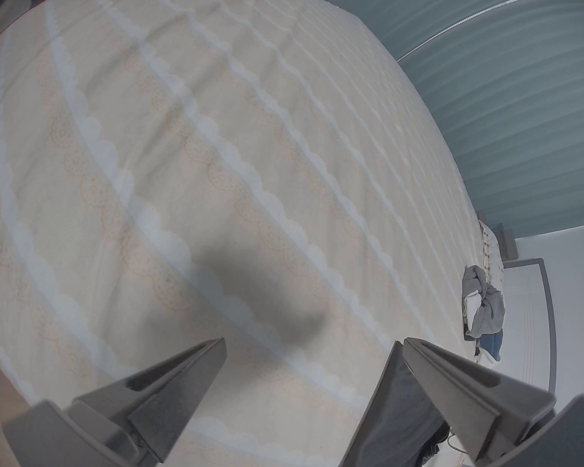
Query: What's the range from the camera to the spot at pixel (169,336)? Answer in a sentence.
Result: From the viewpoint of this photo, the spot at pixel (169,336) is 9.5 cm away.
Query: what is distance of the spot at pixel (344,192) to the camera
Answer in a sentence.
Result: The spot at pixel (344,192) has a depth from the camera of 20.7 cm.
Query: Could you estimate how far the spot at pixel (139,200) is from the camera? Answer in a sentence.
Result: Looking through the camera, the spot at pixel (139,200) is about 10.4 cm away.
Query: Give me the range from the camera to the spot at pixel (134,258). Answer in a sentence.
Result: As far as I can tell, the spot at pixel (134,258) is 9.6 cm from the camera.
